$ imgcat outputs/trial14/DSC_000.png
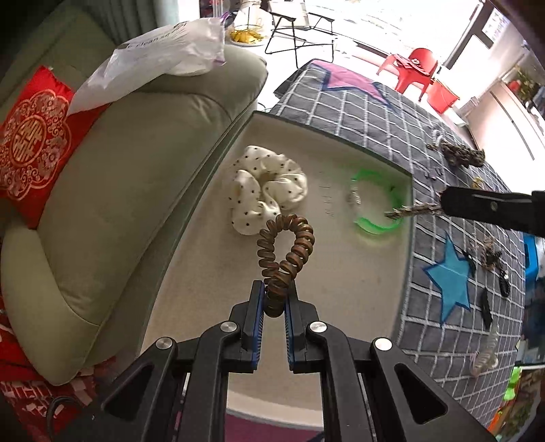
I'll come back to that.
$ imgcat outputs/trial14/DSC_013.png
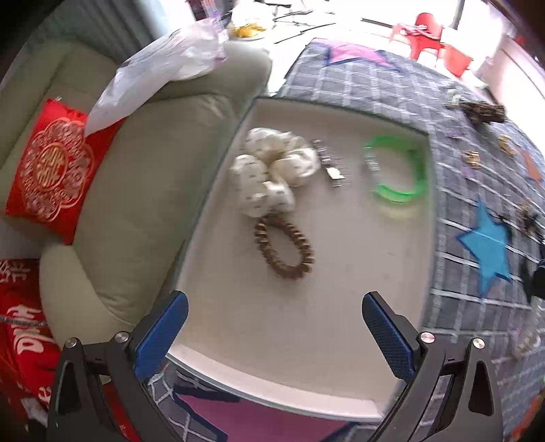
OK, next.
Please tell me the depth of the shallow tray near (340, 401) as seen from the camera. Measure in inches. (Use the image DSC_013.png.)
5.5
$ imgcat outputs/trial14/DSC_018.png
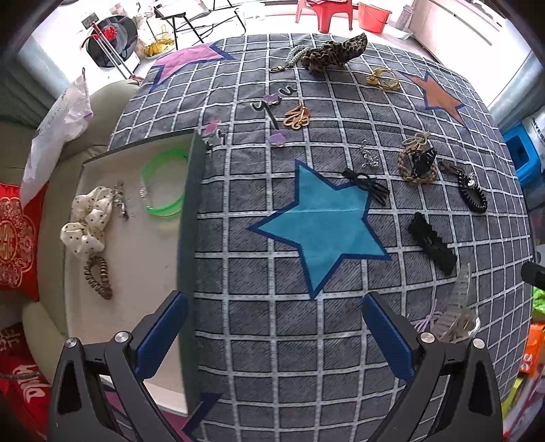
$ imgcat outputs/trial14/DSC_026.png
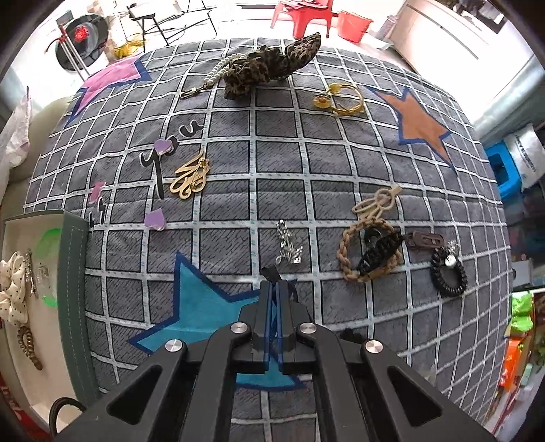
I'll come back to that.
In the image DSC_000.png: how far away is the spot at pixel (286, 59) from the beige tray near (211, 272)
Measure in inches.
70.7
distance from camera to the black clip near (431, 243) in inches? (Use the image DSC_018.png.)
7.1
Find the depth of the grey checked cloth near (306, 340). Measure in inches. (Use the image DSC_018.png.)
6.9
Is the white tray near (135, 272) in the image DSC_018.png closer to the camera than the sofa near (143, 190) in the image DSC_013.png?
yep
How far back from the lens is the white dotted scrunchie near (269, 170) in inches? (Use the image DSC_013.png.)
7.3
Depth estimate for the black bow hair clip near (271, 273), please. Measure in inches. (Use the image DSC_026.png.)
5.6
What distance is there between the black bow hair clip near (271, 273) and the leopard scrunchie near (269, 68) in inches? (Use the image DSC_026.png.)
7.3
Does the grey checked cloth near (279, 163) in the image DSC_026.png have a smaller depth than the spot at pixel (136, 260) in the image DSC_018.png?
yep
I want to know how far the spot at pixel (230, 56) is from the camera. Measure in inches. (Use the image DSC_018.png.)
10.6
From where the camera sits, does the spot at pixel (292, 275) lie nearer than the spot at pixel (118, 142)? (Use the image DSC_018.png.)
yep
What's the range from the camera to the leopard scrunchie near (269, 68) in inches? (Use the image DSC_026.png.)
6.1
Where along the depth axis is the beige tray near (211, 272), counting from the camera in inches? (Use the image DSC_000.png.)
7.4
